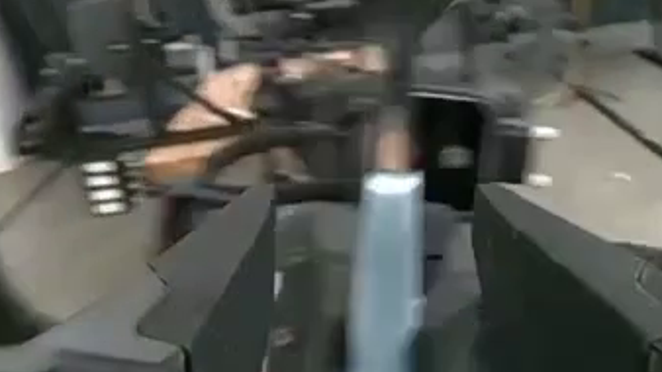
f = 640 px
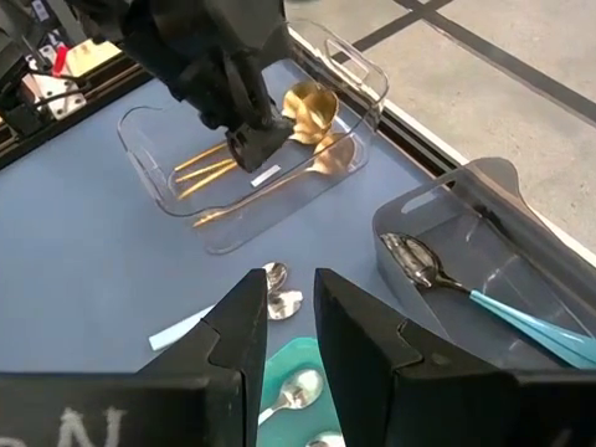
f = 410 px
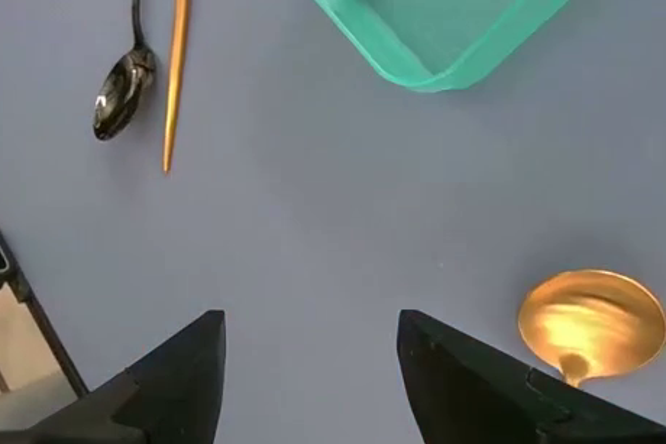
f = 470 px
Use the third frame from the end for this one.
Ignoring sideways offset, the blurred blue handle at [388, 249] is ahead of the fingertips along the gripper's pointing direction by 17 mm.
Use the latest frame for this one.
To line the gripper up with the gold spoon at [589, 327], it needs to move 111 mm to the right.
